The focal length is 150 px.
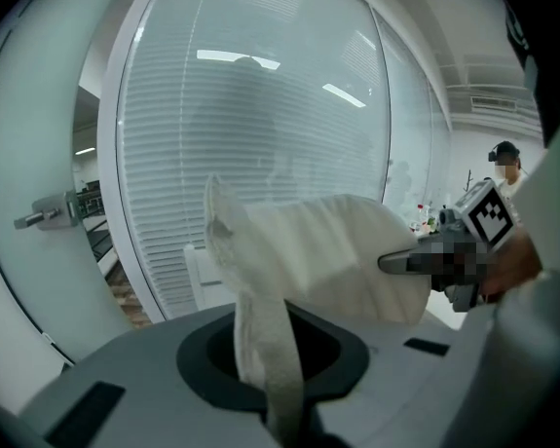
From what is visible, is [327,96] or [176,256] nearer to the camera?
[176,256]

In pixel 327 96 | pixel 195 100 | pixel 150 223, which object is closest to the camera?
pixel 195 100

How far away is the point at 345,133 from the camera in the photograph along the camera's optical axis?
1.632ft

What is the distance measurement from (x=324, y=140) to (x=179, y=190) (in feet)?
1.582

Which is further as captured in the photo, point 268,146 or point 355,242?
point 268,146

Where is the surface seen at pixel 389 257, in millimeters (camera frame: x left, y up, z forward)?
(-146, -44, 171)

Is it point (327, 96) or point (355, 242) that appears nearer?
point (355, 242)

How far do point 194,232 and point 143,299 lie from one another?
0.299m

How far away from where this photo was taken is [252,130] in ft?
1.180

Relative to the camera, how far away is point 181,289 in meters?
0.407

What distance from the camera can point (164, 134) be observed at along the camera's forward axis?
264 mm

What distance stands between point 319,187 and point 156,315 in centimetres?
74.9

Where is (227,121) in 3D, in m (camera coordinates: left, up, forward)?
(0.131, 0.268, 0.322)

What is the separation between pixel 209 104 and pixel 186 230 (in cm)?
34.1

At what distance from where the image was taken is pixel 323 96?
0.410 m

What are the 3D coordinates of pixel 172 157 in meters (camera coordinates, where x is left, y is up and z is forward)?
(0.260, 0.168, 0.292)

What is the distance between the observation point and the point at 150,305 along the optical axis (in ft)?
1.127

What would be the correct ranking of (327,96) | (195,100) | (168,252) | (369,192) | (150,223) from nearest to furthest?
(195,100) < (150,223) < (168,252) < (327,96) < (369,192)

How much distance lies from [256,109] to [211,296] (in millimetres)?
574

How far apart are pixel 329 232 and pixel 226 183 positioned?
0.307 meters

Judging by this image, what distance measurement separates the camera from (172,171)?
303 millimetres

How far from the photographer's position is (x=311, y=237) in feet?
0.567

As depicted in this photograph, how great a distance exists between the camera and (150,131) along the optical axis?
0.801ft
